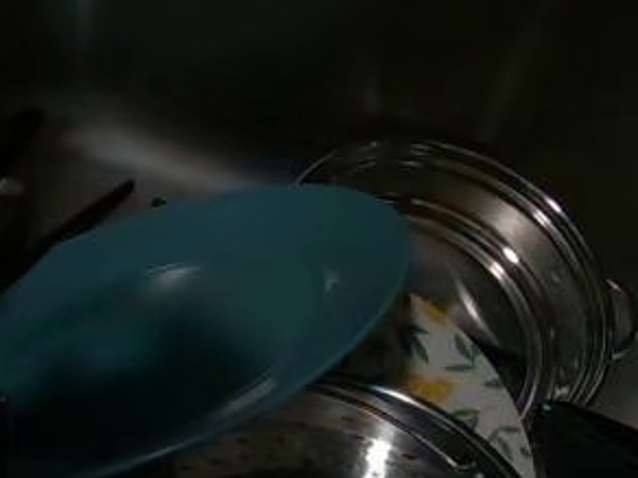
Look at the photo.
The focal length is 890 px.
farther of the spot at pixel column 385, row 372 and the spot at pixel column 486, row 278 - The spot at pixel column 486, row 278.
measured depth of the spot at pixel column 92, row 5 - 426 mm.
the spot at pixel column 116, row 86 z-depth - 466 mm.
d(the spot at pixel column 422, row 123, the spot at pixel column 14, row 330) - 238 mm.
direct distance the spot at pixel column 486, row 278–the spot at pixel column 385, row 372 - 116 mm.
